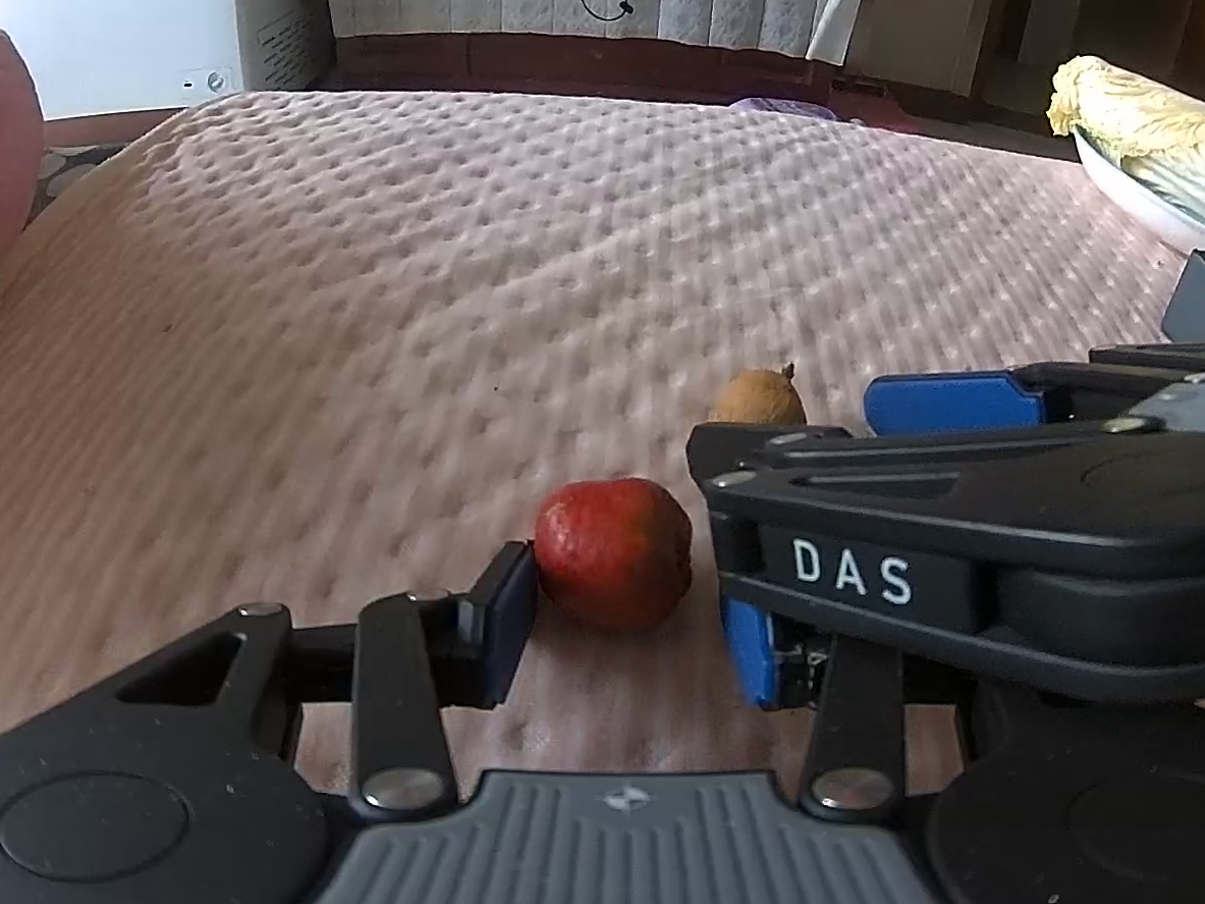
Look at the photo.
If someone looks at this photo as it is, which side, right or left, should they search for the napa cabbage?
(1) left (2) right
(2)
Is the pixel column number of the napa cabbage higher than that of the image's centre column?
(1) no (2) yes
(2)
